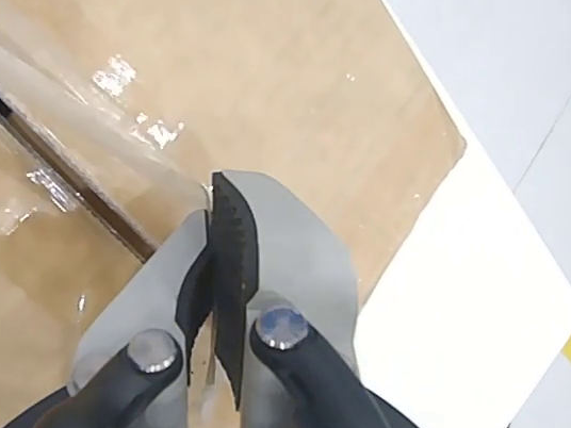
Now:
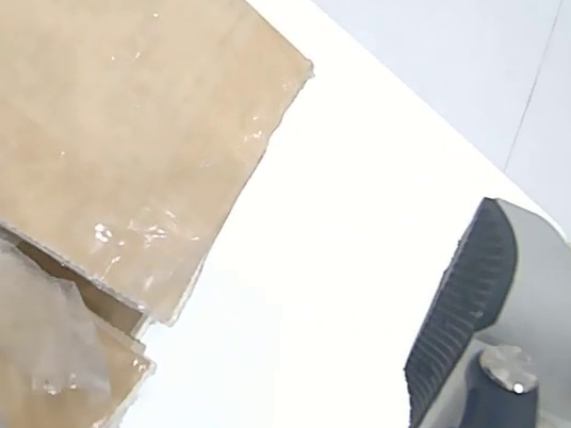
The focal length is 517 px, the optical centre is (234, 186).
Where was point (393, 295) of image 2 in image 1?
[414, 333]
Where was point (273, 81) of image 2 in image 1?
[432, 158]
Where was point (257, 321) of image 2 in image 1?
hidden
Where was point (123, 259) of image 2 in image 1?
hidden
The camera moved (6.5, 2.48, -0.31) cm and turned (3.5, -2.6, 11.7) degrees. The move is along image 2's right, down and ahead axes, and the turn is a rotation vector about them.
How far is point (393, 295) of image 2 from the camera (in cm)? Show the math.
In image 1: (414, 333)
Lens distortion: small
Corrected for the turn = (414, 333) rotated by (-3.5, 2.6, -11.7) degrees = (475, 327)
Disparity in x = 475 - 393 = 82 px
Pixels from centre = 475 - 234 = 241 px
Depth = (focal length * move right - pixels from centre * move ahead) / disparity = (517 * 6.5 - 241 * (-0.31)) / 82 = (3360.5 - (-74.71)) / 82 = 3435.21 / 82 = 41.9 cm
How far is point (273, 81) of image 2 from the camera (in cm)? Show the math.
In image 1: (432, 158)
Lens distortion: small
Corrected for the turn = (432, 158) rotated by (-3.5, 2.6, -11.7) degrees = (452, 147)
Disparity in x = 452 - 273 = 179 px
Pixels from centre = 452 - 234 = 218 px
Depth = (focal length * move right - pixels from centre * move ahead) / disparity = (517 * 6.5 - 218 * (-0.31)) / 179 = (3360.5 - (-67.58)) / 179 = 3428.08 / 179 = 19.2 cm
